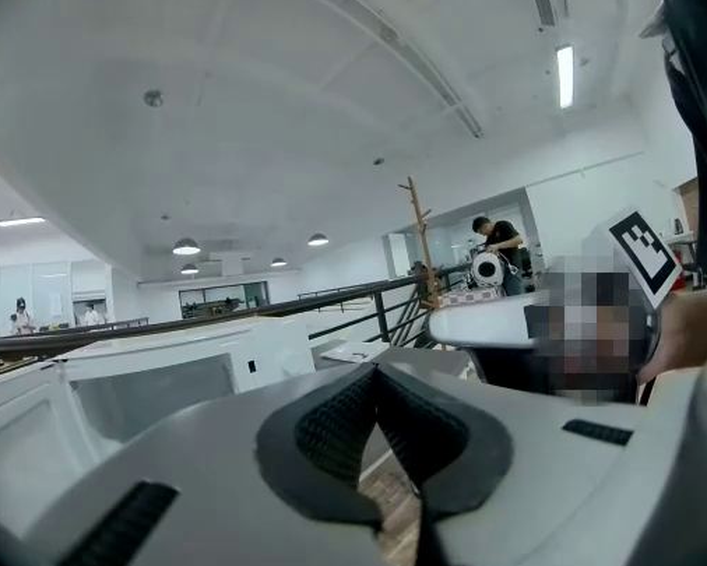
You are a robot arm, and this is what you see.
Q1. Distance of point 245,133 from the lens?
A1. approx. 2642 millimetres

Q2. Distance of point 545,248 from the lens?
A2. approx. 2834 millimetres

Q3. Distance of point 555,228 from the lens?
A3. approx. 2639 millimetres

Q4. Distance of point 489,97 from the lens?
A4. approx. 2176 millimetres

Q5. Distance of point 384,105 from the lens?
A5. approx. 2536 millimetres

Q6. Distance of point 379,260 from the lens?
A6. approx. 5160 millimetres

